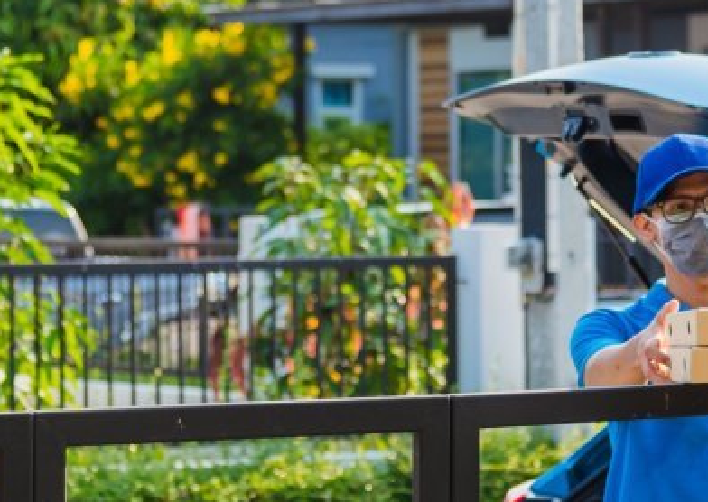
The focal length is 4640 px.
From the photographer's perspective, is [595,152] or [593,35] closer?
[595,152]

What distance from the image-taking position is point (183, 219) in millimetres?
47342

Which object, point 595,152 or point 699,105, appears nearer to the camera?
point 699,105

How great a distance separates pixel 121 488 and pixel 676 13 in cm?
2842

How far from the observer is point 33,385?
18921 mm

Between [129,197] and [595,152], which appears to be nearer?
[595,152]

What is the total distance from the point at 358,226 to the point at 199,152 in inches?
1152

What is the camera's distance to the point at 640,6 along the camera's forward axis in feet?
133

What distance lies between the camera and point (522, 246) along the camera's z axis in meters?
20.2

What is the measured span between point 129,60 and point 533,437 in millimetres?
36133

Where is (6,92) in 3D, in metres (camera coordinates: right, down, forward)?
(-1.50, -0.68, 20.04)

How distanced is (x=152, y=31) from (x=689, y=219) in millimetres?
53448

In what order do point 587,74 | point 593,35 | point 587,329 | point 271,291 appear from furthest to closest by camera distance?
point 593,35, point 271,291, point 587,74, point 587,329

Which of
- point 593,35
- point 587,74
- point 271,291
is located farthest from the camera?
point 593,35

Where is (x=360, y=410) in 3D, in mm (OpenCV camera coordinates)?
(10, 262, 7600)

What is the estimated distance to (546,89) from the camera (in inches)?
430

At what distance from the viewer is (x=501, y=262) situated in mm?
20104

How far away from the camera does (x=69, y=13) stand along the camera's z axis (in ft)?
205

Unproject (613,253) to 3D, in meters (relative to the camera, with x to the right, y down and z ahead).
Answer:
(2.11, 0.02, 37.68)

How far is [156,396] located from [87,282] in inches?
22.0

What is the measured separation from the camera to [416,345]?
20184 millimetres

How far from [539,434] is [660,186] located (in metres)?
10.6

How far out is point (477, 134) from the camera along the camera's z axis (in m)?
54.4
